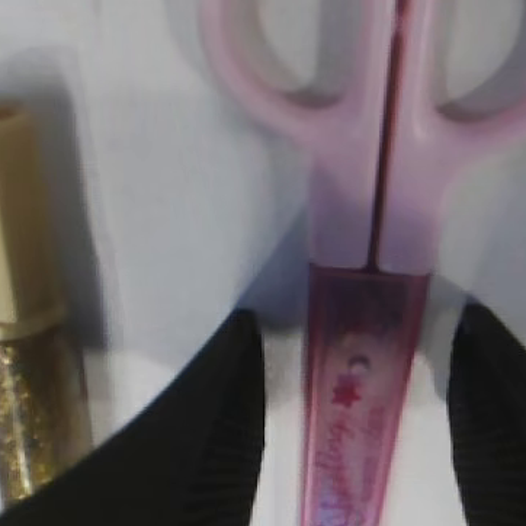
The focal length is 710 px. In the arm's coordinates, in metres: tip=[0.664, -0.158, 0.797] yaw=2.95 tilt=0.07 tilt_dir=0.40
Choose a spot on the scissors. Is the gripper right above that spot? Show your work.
Scissors: pixel (372, 292)
Spot straight below the gripper: (352, 329)
Offset right in the image ≈ 0.004 m
Offset up in the image ≈ 0.013 m
Image right, in the arm's axes = (cos(yaw), sin(yaw)) = (cos(2.95), sin(2.95)) = (-0.982, 0.190)
Image up, in the arm's axes = (-sin(yaw), cos(yaw)) = (-0.190, -0.982)
Move = offset right × image right + offset up × image up = 0.004 × (-0.982, 0.190) + 0.013 × (-0.190, -0.982) = (-0.006, -0.012) m
Goal = tip + move = (0.664, -0.158) + (-0.006, -0.012) = (0.658, -0.170) m
Distance to move = √((-0.006)² + (-0.012)²) = 0.013 m
Lined up (within 0.02 m)? 0.013 < 0.02, so yes
